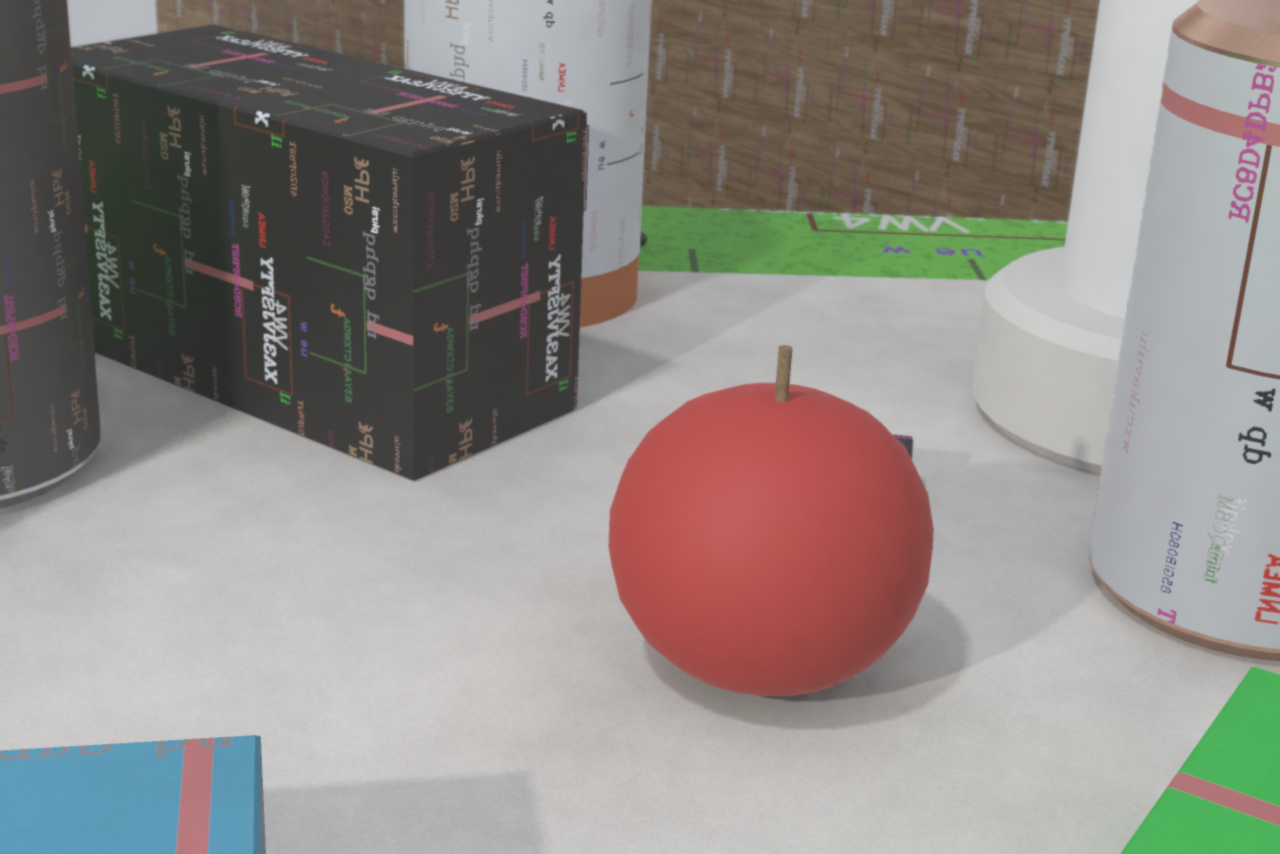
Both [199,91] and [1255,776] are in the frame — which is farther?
[199,91]

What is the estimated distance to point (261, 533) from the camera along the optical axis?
0.396 meters

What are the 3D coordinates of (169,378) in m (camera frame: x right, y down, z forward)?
(-0.121, -0.012, 0.469)

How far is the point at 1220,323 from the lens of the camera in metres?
0.342

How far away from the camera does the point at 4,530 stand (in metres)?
0.391

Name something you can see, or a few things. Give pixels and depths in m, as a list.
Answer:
- box (333,240): 0.415 m

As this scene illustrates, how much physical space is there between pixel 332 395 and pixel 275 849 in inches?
6.19

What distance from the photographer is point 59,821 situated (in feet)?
0.791

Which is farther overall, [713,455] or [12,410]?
[12,410]

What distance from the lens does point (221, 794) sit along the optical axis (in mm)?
248

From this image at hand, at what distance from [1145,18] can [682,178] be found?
11.041 ft

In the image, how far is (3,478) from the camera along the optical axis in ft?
1.294

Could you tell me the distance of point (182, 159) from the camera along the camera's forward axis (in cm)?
44.0

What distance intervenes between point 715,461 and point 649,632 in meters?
0.036

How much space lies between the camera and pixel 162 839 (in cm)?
23.9

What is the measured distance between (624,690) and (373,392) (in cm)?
11.4

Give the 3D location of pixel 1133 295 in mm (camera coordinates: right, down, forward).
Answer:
(99, -26, 367)

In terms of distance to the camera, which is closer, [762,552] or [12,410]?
[762,552]
